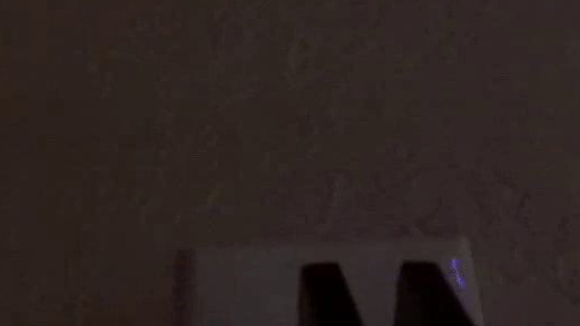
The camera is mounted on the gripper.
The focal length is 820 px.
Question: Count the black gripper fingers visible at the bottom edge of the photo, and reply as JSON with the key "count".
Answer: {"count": 2}

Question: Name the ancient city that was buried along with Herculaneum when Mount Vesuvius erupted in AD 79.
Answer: Pompeii

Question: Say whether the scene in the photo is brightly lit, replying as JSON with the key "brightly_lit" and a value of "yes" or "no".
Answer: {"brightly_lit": "no"}

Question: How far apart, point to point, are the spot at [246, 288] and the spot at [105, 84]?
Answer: Roughly 8.7 cm.

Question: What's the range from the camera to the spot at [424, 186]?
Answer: Roughly 24.8 cm.

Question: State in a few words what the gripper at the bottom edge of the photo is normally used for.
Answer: Grasping and holding objects

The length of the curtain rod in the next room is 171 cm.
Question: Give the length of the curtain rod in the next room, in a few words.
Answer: 171 cm

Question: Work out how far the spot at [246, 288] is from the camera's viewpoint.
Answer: Roughly 23.3 cm.

